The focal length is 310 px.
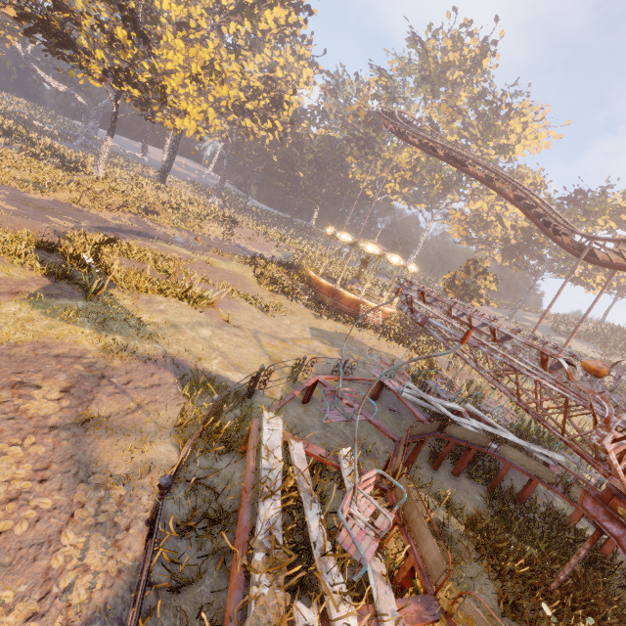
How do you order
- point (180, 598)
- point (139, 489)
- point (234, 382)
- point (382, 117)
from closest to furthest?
point (180, 598) → point (139, 489) → point (234, 382) → point (382, 117)

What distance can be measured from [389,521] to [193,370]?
565 centimetres

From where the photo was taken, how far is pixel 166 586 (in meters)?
3.46

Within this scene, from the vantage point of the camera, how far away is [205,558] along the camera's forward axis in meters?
3.57

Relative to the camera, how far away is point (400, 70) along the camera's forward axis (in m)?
53.3

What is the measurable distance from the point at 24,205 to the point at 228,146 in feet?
198

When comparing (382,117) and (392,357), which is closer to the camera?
(392,357)

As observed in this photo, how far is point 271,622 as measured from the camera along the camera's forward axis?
2.88 metres

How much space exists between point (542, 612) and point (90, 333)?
34.1 ft

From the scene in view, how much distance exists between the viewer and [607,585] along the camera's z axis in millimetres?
6328

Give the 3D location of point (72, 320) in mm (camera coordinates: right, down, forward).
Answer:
(-5727, 175, 7465)

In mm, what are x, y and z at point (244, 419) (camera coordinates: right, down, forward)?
(-1430, 2201, 6492)

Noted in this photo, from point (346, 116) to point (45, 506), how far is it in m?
79.7

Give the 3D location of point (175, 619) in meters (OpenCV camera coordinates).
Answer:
(-1.42, 3.17, 3.24)

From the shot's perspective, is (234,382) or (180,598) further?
(234,382)

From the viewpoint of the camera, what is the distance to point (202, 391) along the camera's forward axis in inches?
277

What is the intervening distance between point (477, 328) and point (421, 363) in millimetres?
15353

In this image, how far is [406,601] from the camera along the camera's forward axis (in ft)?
12.2

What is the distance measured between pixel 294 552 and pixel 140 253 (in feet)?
44.7

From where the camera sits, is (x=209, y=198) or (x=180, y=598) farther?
(x=209, y=198)

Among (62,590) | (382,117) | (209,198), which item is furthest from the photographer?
(209,198)

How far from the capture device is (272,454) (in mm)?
4930

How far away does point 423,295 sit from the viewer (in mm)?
3783
